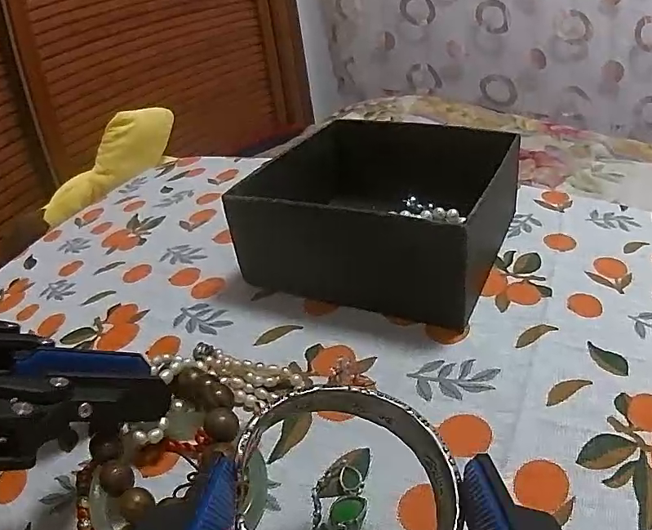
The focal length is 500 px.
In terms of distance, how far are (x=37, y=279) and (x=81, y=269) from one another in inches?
1.69

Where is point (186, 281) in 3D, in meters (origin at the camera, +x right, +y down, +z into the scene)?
(-0.086, 0.009, 0.302)

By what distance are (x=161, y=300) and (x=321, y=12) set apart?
7.361ft

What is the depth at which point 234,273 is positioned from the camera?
0.300 meters

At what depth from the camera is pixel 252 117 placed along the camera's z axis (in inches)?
51.76

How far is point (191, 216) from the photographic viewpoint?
15.22 inches

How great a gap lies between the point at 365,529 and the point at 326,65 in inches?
94.45

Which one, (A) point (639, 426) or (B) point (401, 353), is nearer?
(A) point (639, 426)

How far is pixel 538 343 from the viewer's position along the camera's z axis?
213 millimetres

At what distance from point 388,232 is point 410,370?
0.060 metres

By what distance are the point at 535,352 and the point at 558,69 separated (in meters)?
1.977

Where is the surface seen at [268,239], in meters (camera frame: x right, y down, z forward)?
(-0.029, -0.013, 0.255)

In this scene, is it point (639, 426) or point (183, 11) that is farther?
point (183, 11)

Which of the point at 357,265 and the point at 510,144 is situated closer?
the point at 357,265

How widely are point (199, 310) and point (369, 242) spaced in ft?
0.355

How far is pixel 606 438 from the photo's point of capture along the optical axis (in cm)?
16.2

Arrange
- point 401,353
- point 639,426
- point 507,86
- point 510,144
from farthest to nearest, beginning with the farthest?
point 507,86
point 510,144
point 401,353
point 639,426

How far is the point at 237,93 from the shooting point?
4.070ft

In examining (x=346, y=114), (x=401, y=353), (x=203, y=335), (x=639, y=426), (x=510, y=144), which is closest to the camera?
(x=639, y=426)

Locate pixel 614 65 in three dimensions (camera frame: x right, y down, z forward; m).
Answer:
(1.109, -0.834, 1.646)

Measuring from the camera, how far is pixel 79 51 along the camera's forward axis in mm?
825

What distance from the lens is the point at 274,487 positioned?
17.1cm

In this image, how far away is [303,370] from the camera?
0.222 metres
